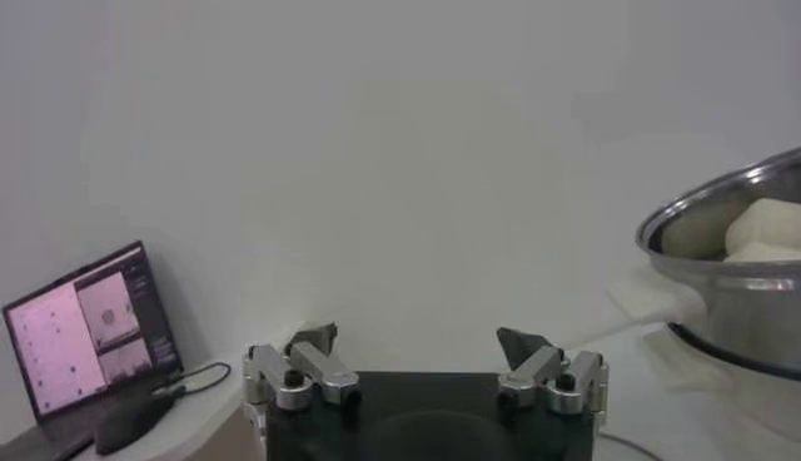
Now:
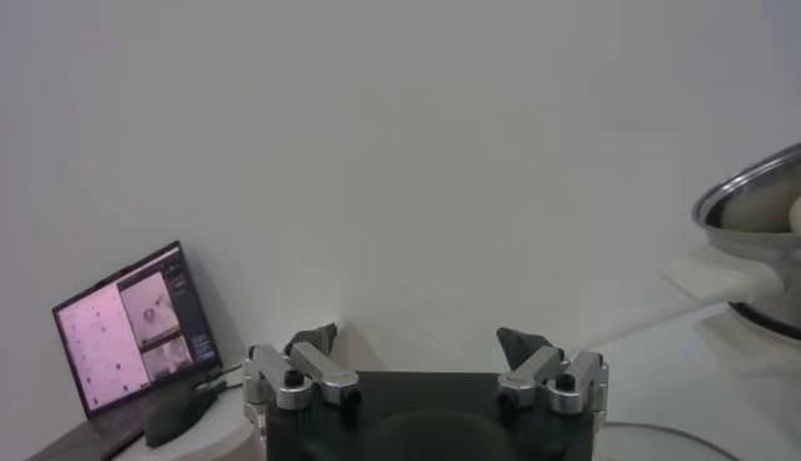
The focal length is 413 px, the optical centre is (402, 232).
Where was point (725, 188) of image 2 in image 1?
[667, 211]
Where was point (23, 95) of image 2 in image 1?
out of view
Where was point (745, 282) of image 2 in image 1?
[674, 304]
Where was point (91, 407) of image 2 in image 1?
[42, 411]
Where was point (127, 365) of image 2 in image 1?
[82, 368]
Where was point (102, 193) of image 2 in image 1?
[60, 189]
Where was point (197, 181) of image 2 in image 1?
[162, 180]
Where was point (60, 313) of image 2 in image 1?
[11, 313]
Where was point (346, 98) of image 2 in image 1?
[316, 104]
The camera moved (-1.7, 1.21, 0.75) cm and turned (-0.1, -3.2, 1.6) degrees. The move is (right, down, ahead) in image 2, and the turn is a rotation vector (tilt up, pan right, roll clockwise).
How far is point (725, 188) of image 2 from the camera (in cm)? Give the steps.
Match in image 1: (667, 211)
Lens distortion: small
With the camera's turn undone = (667, 211) rotated by (0.1, 3.2, -1.6) degrees = (700, 201)
Parallax in x = 700 - 725 = -25 px
Pixels from centre = 700 - 402 = 298 px
Depth = (focal length × move right - pixels from centre × move ahead) / parallax = (413 × (-1.7) - 298 × 0.75) / (-25) = (-702.1 - 223.5) / (-25) = -925.6 / (-25) = 37.0 cm
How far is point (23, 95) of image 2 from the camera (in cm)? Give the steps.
Match in image 1: out of view, so can't triangulate
Depth by eye ≈ 83.8 cm
